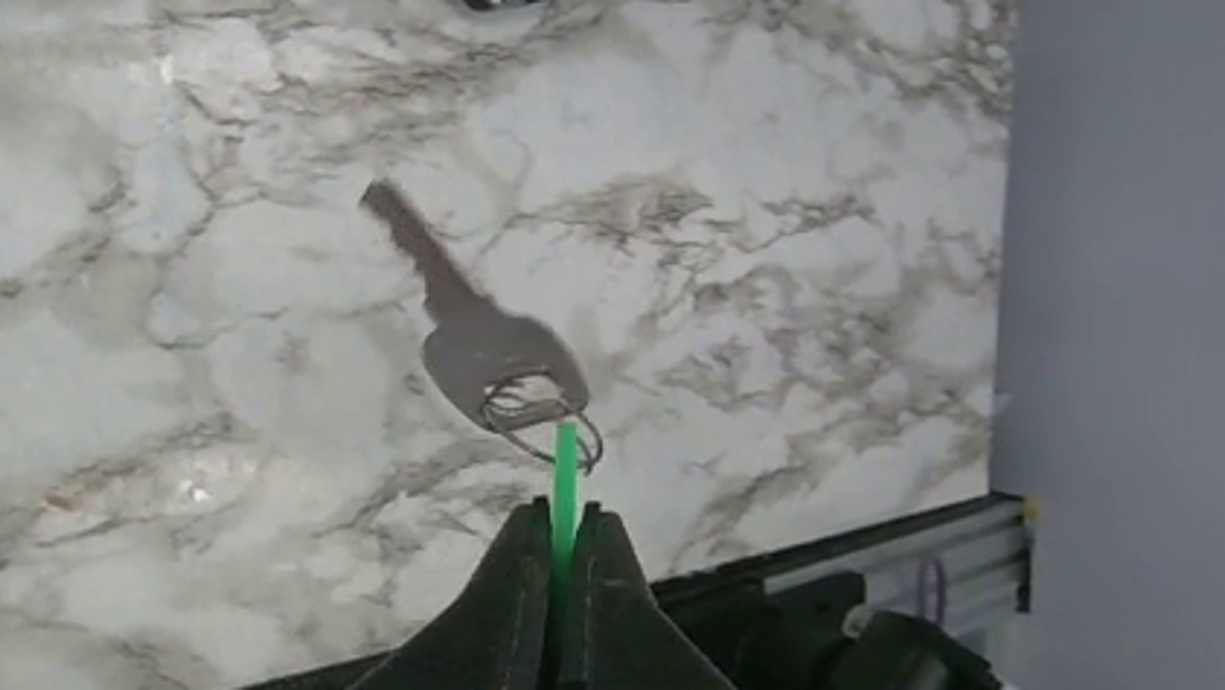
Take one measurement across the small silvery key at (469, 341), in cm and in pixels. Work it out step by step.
True span ≈ 4.7 cm
Opposite edges: (434, 380), (499, 309)
Span in pixels = √((499 - 434)² + (380 - 309)²) = 96 px
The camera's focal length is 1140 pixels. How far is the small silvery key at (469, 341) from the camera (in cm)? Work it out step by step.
Depth = focal length · true span / span in pixels = 1140 · 4.7 / 96 = 55.8 cm
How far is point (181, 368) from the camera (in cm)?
45.0
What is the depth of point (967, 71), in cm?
76.8
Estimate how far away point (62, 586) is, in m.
0.431
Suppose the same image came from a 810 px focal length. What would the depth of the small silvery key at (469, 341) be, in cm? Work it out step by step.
Depth = focal length · true span / span in pixels = 810 · 4.7 / 96 = 39.7 cm
